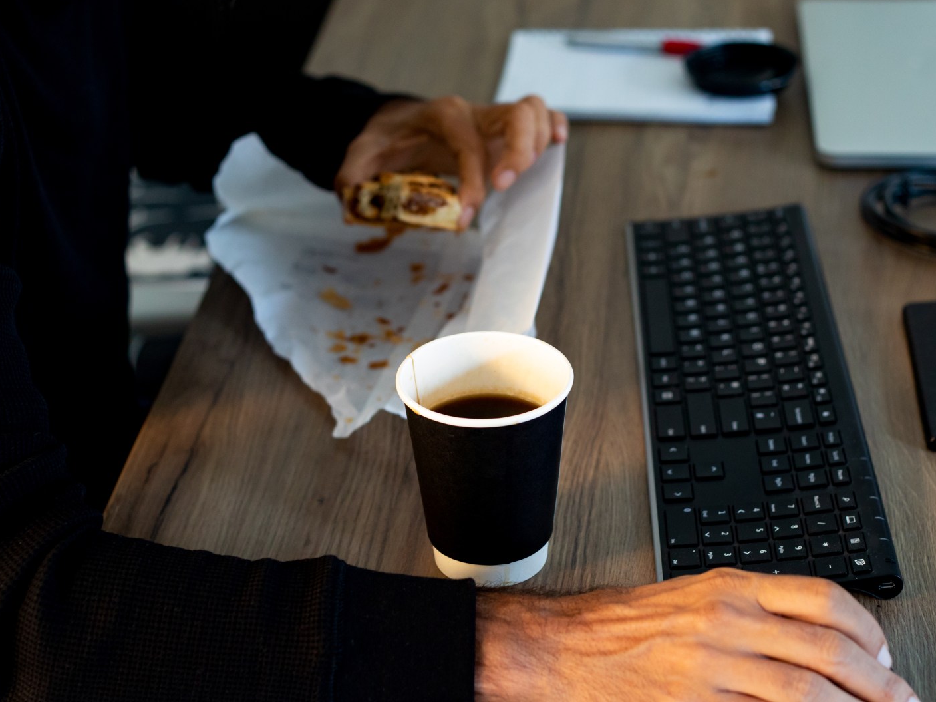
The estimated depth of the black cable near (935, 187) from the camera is 997 millimetres.
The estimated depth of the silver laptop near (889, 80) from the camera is 1101 millimetres.
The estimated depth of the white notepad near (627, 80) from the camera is 1162 millimetres.
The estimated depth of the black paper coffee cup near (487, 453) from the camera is 671 millimetres.
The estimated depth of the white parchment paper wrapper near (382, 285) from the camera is 951 millimetres.
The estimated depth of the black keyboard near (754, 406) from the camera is 798 millimetres.
